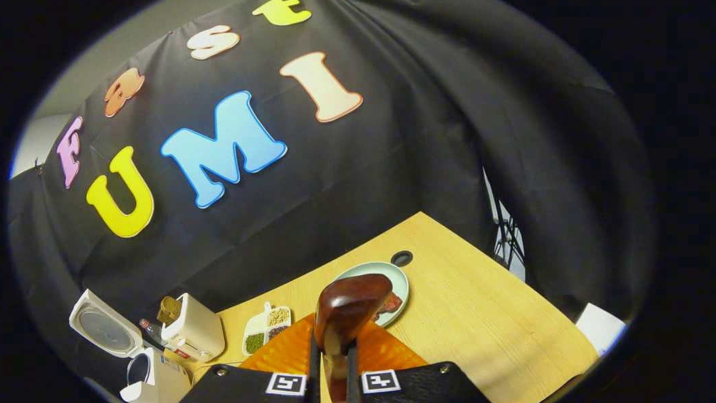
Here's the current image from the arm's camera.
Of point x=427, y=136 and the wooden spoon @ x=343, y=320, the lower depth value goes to the wooden spoon @ x=343, y=320.
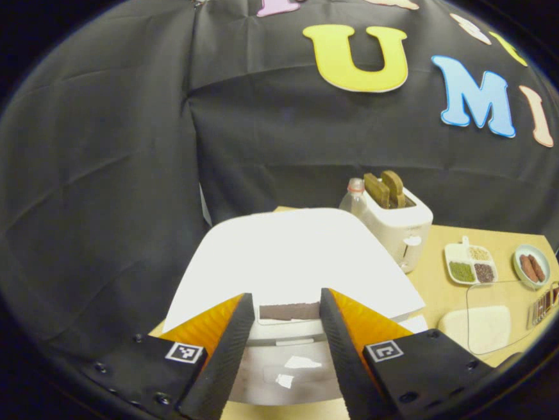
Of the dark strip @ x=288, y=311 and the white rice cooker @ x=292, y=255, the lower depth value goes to the dark strip.
